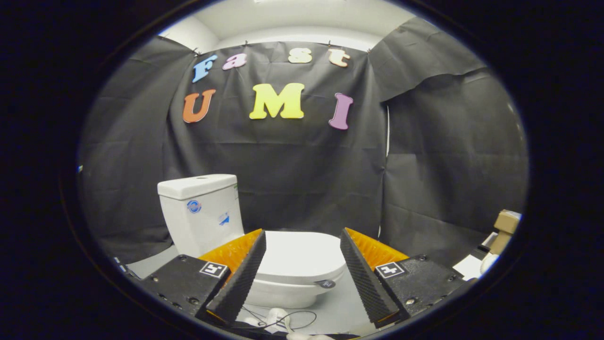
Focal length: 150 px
How far into the scene is the point at (x=322, y=229), counting from the camera? Measure in centimetres.
Answer:
118.7 cm
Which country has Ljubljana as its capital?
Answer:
Slovenia
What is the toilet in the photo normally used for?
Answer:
Disposing of human waste
What's the depth of the white ceramic cistern at (x=200, y=212) in this frame? Measure in centimetres.
Answer:
36.5 cm
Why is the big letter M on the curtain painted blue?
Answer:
The letter M is yellow, not blue.
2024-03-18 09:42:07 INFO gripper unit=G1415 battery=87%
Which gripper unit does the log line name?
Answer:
G1415
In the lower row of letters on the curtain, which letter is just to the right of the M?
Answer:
I
Estimate how far the point at (x=354, y=191) lies from the white ceramic cistern at (x=200, y=212) in the physical scene. Measure in centimetres.
Answer:
102.0 cm
